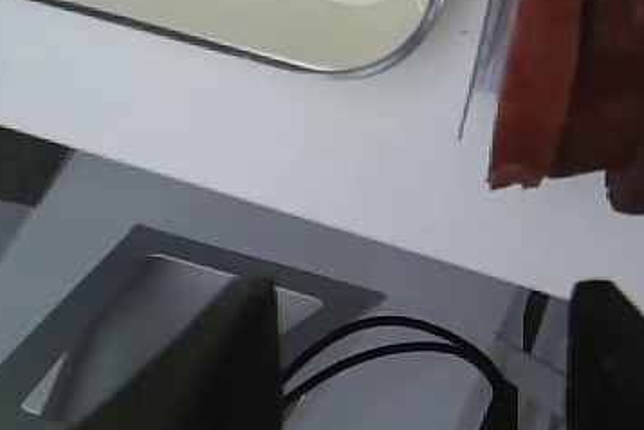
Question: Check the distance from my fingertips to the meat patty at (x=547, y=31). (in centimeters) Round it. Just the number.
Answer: 6

